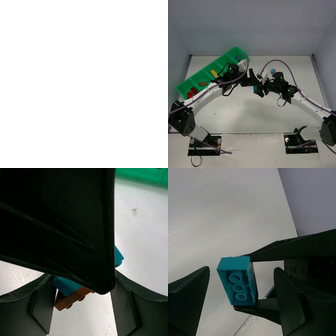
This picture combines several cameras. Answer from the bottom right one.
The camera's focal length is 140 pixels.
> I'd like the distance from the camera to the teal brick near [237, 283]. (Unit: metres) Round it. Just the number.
0.14
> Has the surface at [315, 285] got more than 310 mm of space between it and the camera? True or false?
false
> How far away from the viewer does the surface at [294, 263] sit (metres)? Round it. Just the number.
0.18
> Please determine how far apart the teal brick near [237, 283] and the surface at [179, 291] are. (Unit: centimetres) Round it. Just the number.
7
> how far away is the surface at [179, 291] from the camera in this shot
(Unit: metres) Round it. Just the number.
0.08
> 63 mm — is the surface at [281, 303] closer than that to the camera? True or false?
false
